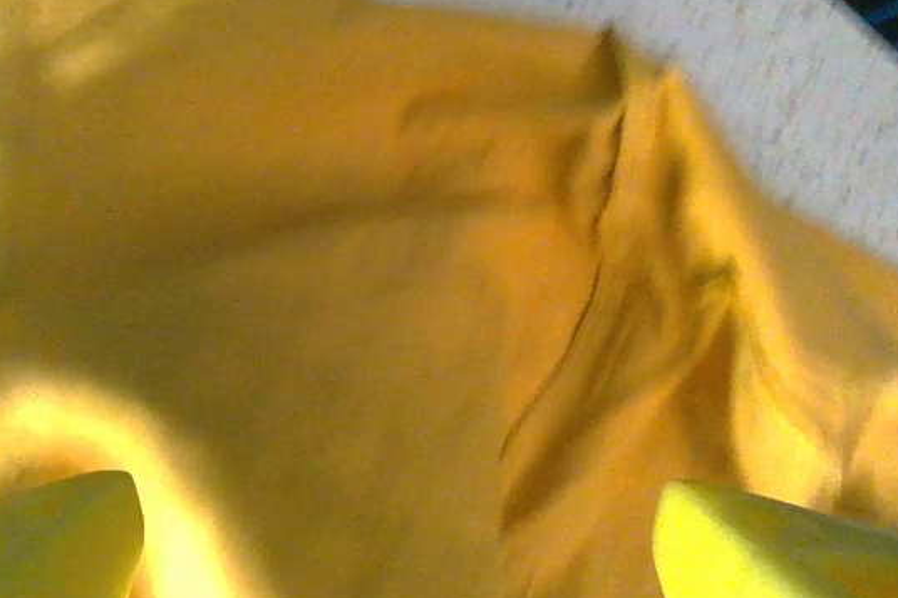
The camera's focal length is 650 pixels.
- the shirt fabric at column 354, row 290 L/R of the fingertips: Left
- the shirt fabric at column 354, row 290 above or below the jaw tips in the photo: Above
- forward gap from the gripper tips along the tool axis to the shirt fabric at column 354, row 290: 68 mm
